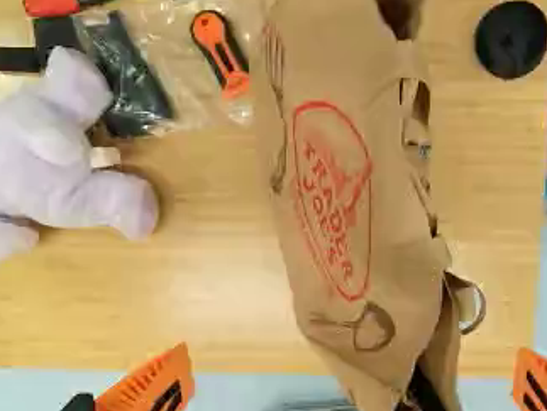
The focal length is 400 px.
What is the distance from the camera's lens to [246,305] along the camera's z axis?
573 millimetres

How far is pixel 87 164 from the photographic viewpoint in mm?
530

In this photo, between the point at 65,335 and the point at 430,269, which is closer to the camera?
the point at 430,269

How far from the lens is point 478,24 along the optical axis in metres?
0.517

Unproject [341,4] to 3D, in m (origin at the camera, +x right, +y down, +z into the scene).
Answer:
(0.044, -0.123, 0.268)

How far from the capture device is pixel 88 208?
1.772 feet

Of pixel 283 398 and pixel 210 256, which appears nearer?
pixel 210 256

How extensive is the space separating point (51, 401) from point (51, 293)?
1058mm

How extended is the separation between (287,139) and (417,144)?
225 millimetres

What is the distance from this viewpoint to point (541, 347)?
1.113 meters

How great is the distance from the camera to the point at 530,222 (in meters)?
0.496

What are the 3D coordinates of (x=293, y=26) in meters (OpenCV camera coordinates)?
(0.017, -0.129, 0.321)

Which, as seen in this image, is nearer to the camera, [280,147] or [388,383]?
[388,383]

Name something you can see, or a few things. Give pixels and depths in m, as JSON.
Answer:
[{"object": "bag", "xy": [346, 169], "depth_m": 0.344}]

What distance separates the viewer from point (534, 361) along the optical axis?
0.449 feet

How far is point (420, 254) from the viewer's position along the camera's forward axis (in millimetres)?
239

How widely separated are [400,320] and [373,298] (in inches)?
1.93

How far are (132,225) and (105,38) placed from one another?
9.69 inches
